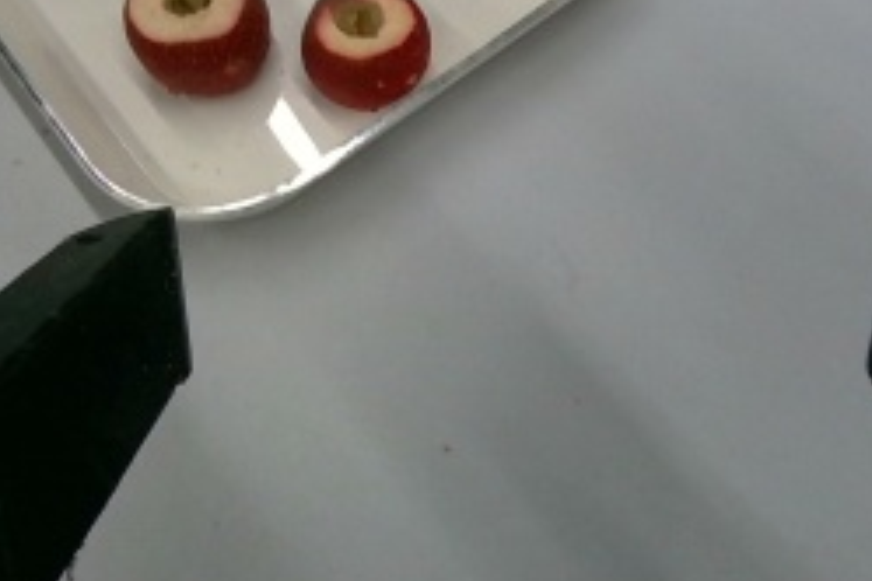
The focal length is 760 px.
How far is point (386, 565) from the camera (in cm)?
13.8
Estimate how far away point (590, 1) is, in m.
0.20
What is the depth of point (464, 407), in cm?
15.1
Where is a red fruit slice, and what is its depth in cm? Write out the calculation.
Location: (194, 1)
Edges: (124, 24), (267, 24)
Size in the image = 267 - 124 = 143 px
True size: about 3.0 cm
Depth = focal length * true size / size in the image = 760 * 3.0 / 143 = 15.9 cm
